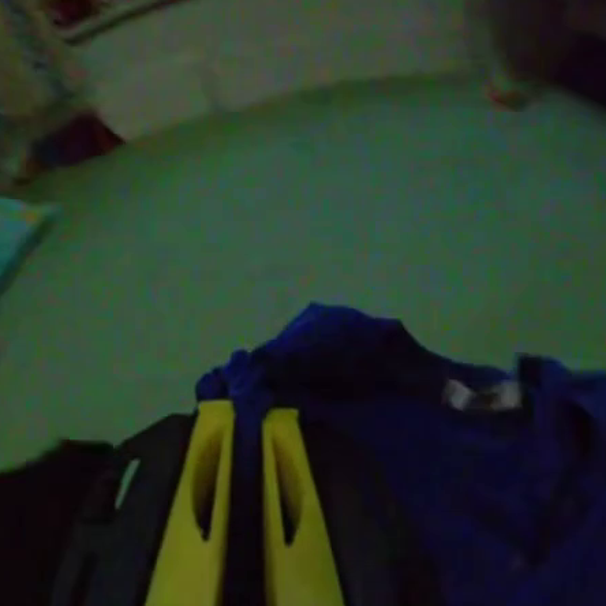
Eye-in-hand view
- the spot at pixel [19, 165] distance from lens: 179.9 centimeters
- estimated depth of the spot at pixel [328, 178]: 109.2 centimeters
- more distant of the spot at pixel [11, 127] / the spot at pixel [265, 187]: the spot at pixel [11, 127]
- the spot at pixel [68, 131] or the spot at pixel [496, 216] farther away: the spot at pixel [68, 131]
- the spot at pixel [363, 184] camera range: 103.5 centimeters
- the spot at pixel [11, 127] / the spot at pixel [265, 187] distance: 165.3 centimeters
